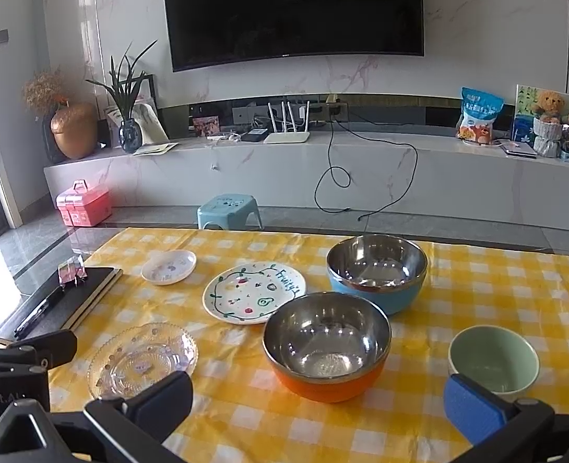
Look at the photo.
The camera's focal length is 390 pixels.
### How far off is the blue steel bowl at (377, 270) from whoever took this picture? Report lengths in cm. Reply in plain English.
50.4 cm or so.

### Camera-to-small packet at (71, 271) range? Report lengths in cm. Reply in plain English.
Estimated at 62.0 cm.

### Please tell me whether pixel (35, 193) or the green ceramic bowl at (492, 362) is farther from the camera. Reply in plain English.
That's pixel (35, 193).

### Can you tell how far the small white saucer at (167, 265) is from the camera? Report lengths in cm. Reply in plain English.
Approximately 65.1 cm.

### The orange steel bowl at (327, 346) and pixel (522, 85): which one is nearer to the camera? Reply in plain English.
Going with the orange steel bowl at (327, 346).

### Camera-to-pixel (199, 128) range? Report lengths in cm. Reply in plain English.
The camera is 207.1 cm from pixel (199, 128).

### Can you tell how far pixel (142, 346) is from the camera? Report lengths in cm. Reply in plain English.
Estimated at 47.3 cm.

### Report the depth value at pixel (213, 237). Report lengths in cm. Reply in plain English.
About 73.2 cm.

